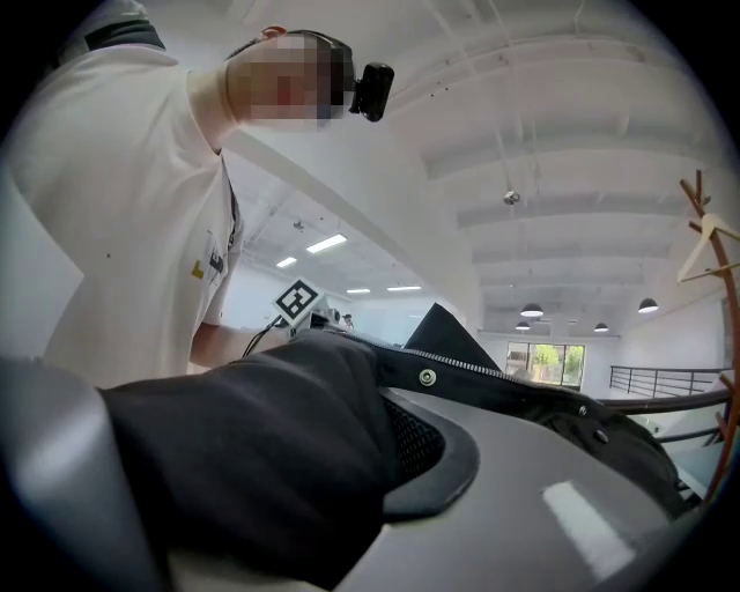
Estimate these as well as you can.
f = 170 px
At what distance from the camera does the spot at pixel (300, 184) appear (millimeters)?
I'd estimate 1072 millimeters.

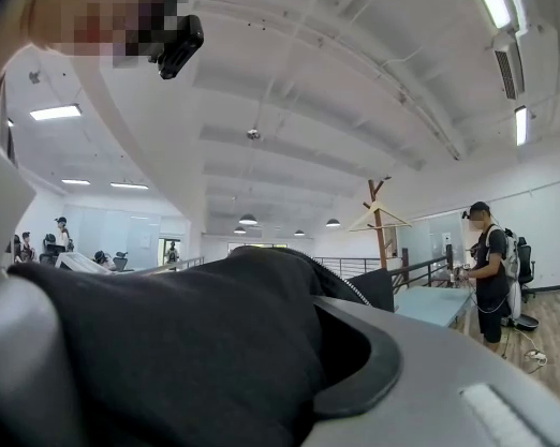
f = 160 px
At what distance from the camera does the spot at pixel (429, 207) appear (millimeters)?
I'd estimate 3501 millimeters.

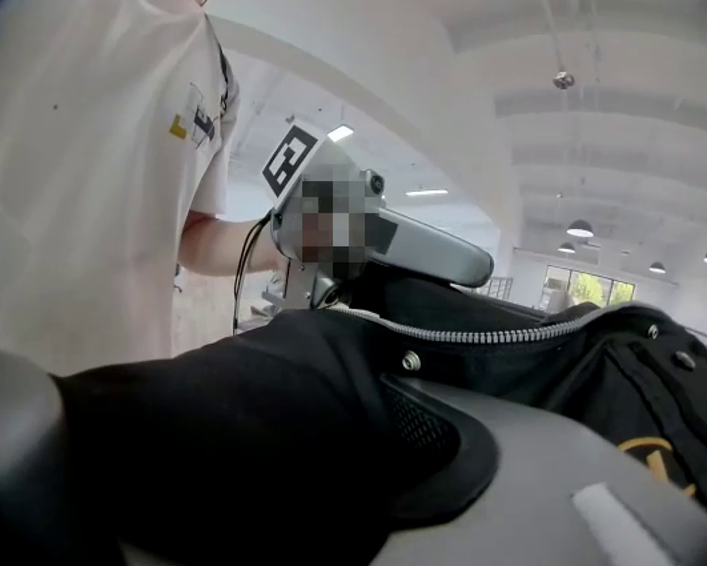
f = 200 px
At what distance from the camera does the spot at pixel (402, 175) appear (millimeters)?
I'd estimate 5448 millimeters.

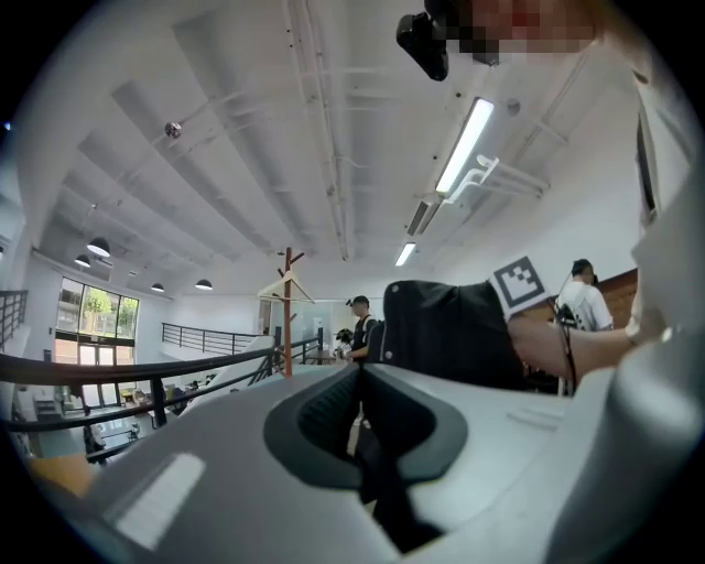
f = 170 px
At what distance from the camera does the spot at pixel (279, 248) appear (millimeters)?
I'd estimate 5019 millimeters.

